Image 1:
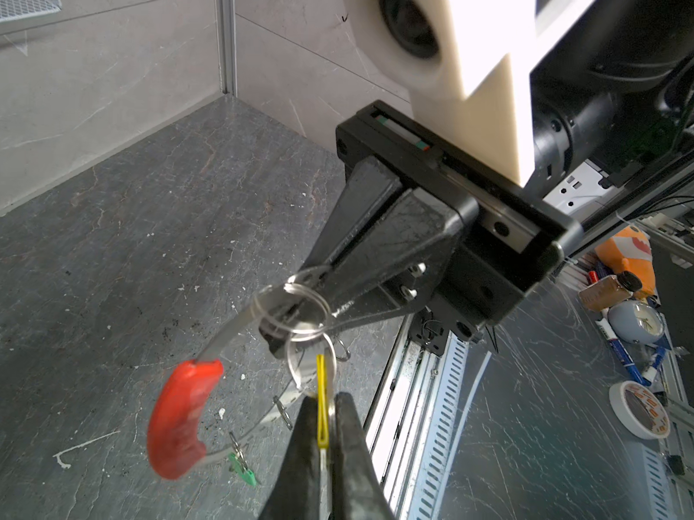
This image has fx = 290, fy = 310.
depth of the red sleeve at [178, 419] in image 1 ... 9.8 cm.
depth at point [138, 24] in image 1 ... 54.6 cm.
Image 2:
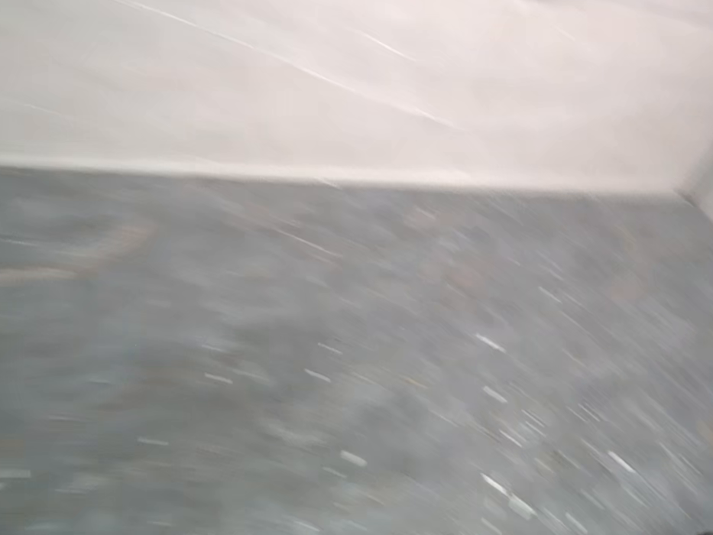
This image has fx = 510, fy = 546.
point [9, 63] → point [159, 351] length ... 25.4 cm.
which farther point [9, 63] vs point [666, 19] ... Point [666, 19].
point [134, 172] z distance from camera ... 53.2 cm.
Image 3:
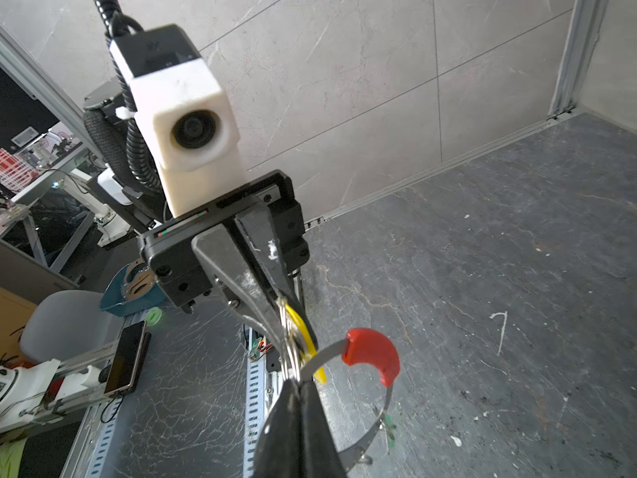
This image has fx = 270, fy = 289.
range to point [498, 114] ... 69.7 cm.
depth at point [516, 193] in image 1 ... 10.6 cm.
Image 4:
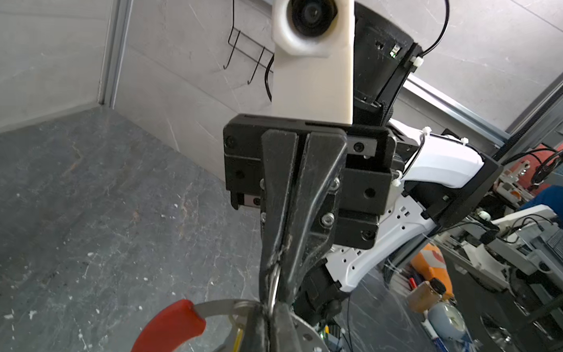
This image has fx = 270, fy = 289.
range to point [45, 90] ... 63.1 cm.
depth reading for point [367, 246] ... 16.8 cm.
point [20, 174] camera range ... 50.8 cm.
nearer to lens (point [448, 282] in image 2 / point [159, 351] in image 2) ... Point [159, 351] in image 2.
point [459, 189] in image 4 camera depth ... 42.1 cm.
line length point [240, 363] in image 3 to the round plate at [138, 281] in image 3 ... 50.3 cm.
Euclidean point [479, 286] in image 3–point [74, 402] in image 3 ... 94.8 cm.
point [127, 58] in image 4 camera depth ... 78.2 cm.
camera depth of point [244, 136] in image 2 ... 55.1 cm.
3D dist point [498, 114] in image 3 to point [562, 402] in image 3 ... 60.5 cm.
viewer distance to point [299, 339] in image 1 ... 10.9 cm.
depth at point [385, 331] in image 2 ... 46.1 cm.
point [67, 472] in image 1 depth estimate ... 34.2 cm.
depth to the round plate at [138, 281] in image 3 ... 81.4 cm.
